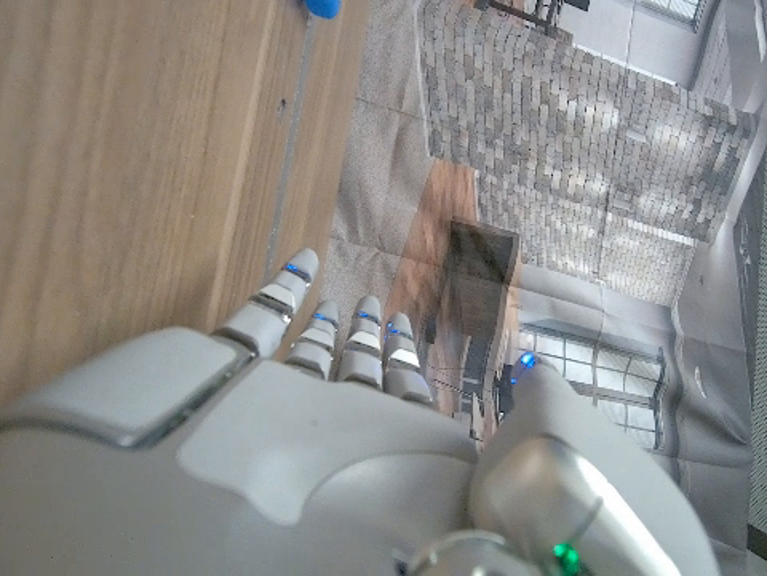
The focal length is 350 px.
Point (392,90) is 5.4 centimetres above the table.
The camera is 9.3 centimetres above the table.
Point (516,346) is 33.2 centimetres above the table.
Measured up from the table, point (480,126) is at 21.4 centimetres.
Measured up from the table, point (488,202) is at 24.6 centimetres.
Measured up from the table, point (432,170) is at 14.2 centimetres.
